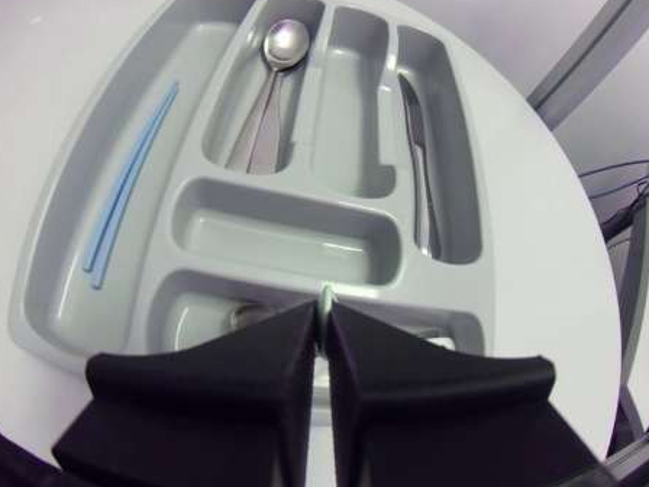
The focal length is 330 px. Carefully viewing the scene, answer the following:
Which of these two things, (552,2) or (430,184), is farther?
(552,2)

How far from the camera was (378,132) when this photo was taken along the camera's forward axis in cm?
24.3

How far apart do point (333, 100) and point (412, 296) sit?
0.636 ft

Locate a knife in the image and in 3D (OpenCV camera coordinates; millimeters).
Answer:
[423, 167], at (84, -64, 266)

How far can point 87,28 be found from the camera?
0.25 meters

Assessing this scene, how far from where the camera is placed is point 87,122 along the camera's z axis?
16.0 cm

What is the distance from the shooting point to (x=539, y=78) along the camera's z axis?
570 millimetres

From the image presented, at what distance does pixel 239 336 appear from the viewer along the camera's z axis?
69 mm

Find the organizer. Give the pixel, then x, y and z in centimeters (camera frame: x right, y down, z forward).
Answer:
(65, 274), at (-16.4, 2.3, 16.2)

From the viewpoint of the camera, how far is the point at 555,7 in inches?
15.79

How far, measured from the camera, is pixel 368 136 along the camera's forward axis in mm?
259

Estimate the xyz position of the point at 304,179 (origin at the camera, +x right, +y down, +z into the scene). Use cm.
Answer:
(-1.1, -3.6, 18.2)

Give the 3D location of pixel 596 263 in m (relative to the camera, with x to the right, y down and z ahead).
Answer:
(0.328, 0.030, 0.298)

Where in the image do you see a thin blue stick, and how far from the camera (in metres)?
(131, 174), 0.200 metres

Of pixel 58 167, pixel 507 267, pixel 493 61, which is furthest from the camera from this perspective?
pixel 493 61

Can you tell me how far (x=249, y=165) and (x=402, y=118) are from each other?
0.15 metres

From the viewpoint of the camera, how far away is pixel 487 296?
0.19 meters

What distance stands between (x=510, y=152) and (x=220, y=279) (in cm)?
33.7

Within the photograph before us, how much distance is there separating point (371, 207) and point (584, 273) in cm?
28.8

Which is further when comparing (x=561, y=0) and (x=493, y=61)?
(x=493, y=61)
